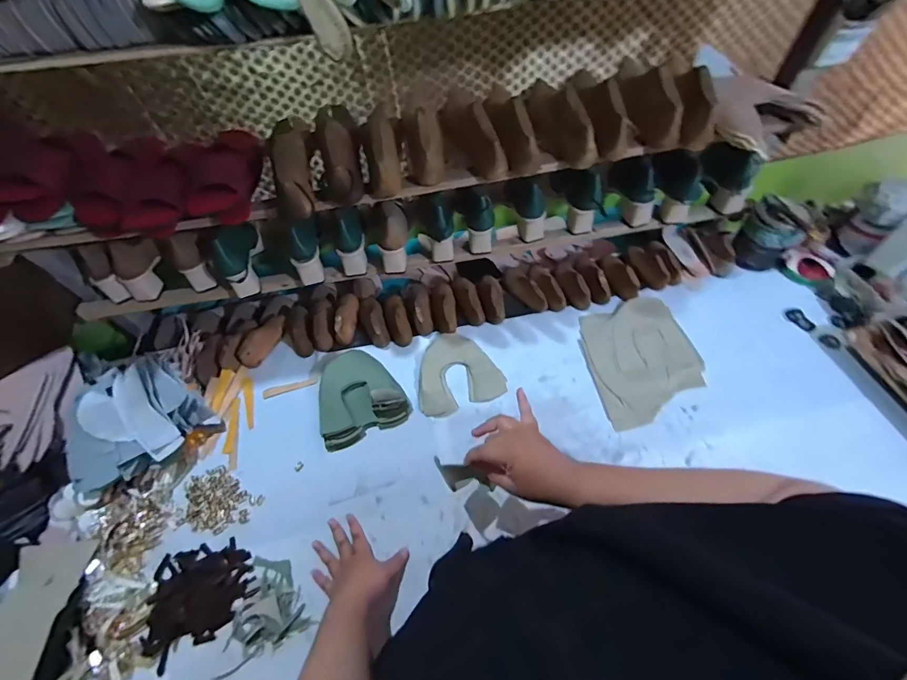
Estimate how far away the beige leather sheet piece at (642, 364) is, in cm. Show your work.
Edge pixels: (595, 313), (640, 427)
Real size ≈ 25.0 cm
Size in pixels = √((640 - 595)² + (427 - 313)²) = 123 px
Focal length ≈ 400 px
Depth = focal length × real size / size in pixels = 400 × 25.0 / 123 = 81.3 cm
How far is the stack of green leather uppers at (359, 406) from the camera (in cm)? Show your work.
Edge pixels: (320, 434), (407, 397)
Real size ≈ 19.0 cm
Size in pixels = √((407 - 320)² + (434 - 397)²) = 95 px
Depth = focal length × real size / size in pixels = 400 × 19.0 / 95 = 80.0 cm
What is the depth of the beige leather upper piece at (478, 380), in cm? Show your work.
Edge pixels: (418, 378), (506, 379)
Real size ≈ 18.4 cm
Size in pixels = √((506 - 418)² + (379 - 378)²) = 88 px
Depth = focal length × real size / size in pixels = 400 × 18.4 / 88 = 83.6 cm
